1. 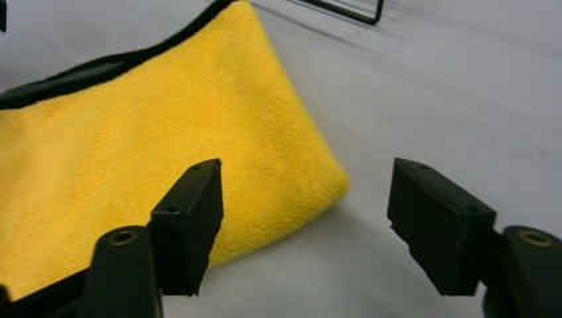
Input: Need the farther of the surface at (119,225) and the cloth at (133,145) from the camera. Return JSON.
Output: {"value": "cloth at (133,145)"}
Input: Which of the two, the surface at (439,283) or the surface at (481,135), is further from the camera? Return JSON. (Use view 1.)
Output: {"value": "surface at (481,135)"}
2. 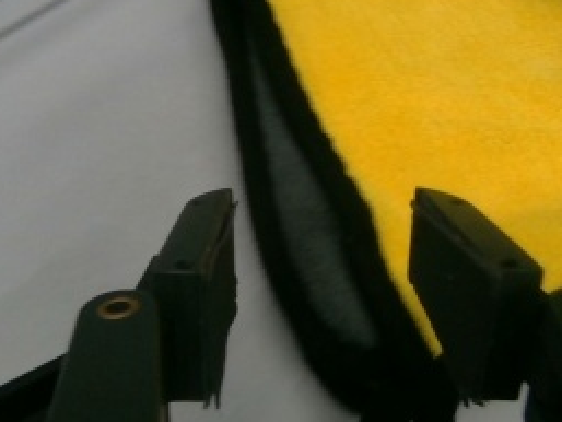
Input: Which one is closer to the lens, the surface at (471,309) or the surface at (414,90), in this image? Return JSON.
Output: {"value": "surface at (471,309)"}
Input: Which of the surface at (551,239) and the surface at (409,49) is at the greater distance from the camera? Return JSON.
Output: {"value": "surface at (409,49)"}
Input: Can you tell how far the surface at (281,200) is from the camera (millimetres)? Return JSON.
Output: {"value_mm": 166}
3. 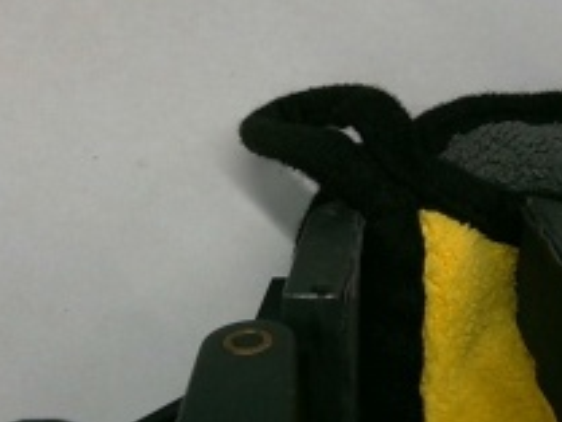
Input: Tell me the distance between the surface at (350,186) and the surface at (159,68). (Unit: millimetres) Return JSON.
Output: {"value_mm": 60}
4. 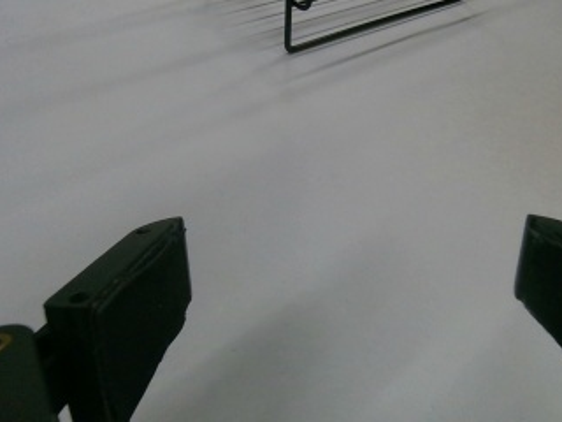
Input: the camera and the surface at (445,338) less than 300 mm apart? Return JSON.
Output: {"value": true}
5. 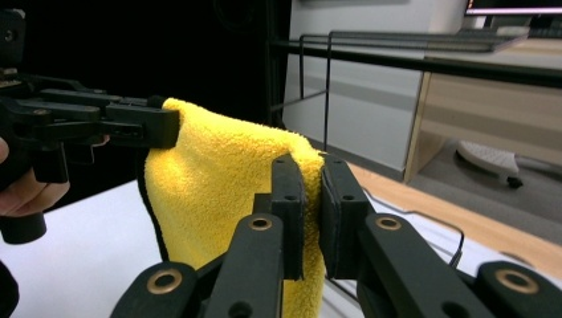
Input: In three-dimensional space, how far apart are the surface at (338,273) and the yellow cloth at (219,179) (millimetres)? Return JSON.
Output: {"value_mm": 81}
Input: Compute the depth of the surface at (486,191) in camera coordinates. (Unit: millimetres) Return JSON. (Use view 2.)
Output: {"value_mm": 177}
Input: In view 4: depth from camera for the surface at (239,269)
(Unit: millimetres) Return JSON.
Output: {"value_mm": 161}
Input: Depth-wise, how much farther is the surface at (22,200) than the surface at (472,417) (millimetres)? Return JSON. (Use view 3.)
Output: {"value_mm": 36}
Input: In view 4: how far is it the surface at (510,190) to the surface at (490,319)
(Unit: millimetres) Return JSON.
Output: {"value_mm": 79}
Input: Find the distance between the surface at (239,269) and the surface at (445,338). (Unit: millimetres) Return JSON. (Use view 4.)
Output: {"value_mm": 87}
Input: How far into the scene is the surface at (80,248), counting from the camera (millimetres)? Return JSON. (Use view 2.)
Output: {"value_mm": 157}
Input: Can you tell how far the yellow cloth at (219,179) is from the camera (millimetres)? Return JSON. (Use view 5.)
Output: {"value_mm": 143}
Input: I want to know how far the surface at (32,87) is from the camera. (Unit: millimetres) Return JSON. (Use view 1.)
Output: {"value_mm": 208}
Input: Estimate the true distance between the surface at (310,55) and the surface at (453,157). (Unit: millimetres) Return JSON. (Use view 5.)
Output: {"value_mm": 1176}
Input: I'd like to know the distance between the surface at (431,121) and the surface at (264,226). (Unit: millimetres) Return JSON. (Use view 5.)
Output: {"value_mm": 1544}
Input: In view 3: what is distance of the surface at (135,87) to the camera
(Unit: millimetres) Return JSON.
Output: {"value_mm": 131}
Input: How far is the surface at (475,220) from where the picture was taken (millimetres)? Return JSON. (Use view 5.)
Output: {"value_mm": 452}
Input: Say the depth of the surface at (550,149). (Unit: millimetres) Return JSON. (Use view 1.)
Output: {"value_mm": 144}
